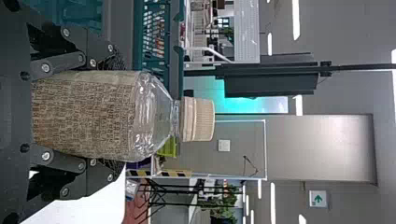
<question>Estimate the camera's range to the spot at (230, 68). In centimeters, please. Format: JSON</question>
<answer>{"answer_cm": 154.8}</answer>
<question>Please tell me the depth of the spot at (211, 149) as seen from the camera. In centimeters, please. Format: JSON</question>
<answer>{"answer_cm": 227.2}</answer>
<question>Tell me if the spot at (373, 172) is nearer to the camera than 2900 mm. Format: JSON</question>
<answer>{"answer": true}</answer>
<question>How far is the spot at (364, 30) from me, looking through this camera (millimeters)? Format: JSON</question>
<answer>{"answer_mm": 2340}</answer>
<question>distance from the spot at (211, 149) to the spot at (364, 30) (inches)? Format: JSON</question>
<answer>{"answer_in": 88.8}</answer>
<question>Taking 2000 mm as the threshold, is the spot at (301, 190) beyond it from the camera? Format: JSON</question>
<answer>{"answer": true}</answer>
